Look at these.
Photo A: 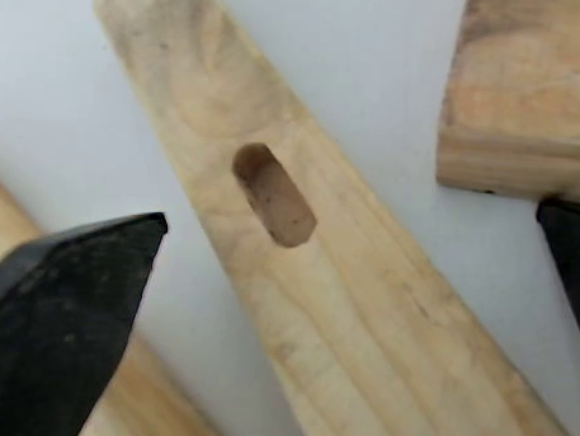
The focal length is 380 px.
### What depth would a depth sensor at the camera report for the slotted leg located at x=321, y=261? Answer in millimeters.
About 84 mm from the camera.

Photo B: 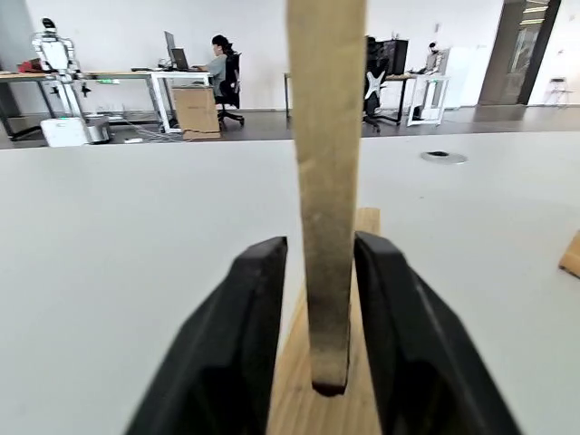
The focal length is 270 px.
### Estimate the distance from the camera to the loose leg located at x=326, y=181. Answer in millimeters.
67 mm or so.

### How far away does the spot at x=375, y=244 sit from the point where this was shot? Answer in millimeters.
About 85 mm from the camera.

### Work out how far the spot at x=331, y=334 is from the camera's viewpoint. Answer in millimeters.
The spot at x=331, y=334 sits about 90 mm away.

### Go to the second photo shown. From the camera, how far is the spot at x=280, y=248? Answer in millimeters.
About 88 mm.

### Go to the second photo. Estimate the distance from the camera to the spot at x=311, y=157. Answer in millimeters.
About 65 mm from the camera.

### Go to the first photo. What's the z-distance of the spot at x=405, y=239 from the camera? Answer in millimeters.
Estimated at 79 mm.

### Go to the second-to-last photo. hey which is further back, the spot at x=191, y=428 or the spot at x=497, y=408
I'd go with the spot at x=191, y=428.

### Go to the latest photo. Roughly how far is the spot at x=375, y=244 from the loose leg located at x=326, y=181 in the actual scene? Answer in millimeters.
Best guess: 30 mm.

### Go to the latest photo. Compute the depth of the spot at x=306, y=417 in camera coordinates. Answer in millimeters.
91 mm from the camera.

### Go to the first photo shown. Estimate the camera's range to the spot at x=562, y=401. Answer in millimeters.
Roughly 78 mm from the viewpoint.

